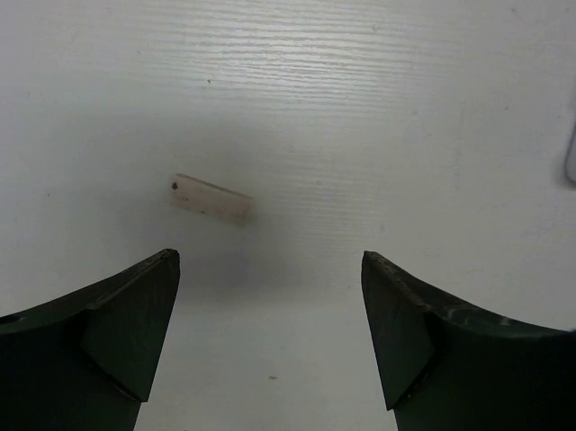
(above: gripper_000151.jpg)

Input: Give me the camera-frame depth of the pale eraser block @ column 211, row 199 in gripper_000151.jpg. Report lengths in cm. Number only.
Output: 22.7
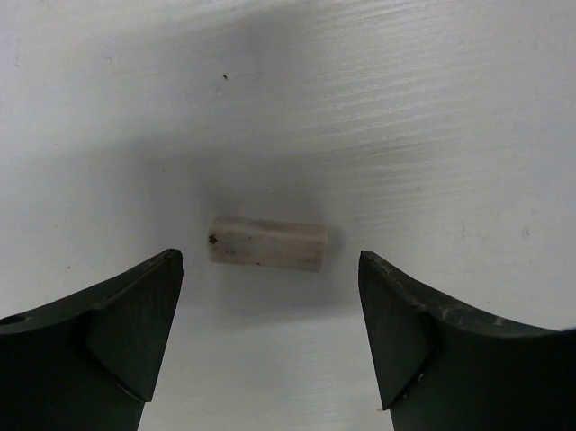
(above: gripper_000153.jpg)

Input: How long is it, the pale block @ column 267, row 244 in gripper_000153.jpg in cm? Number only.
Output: 5.3
